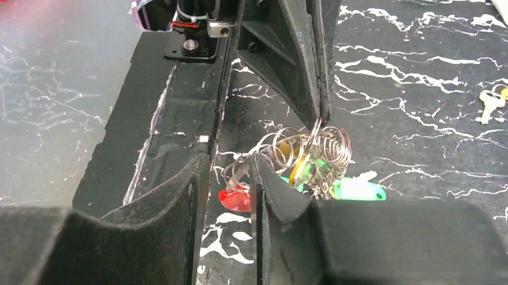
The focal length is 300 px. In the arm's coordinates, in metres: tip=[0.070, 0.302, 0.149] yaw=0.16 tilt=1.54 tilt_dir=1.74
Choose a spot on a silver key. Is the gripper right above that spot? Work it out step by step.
Silver key: pixel (494, 101)
Spot straight below the gripper: (236, 240)
Gap right in the picture: about 0.294 m
Gap up in the picture: about 0.147 m
Picture right, in the arm's axes = (cos(yaw), sin(yaw)) = (cos(0.16), sin(0.16)) = (0.987, 0.159)
Picture up, in the arm's axes = (-sin(yaw), cos(yaw)) = (-0.159, 0.987)
Move = gap right * picture right + gap up * picture up = 0.294 * (0.987, 0.159) + 0.147 * (-0.159, 0.987) = (0.267, 0.192) m
Goal = tip + move = (0.070, 0.302) + (0.267, 0.192) = (0.337, 0.494) m
Distance to move = sqrt(0.267^2 + 0.192^2) = 0.329 m
Lined up (within 0.02 m)? 0.329 >= 0.02, so no
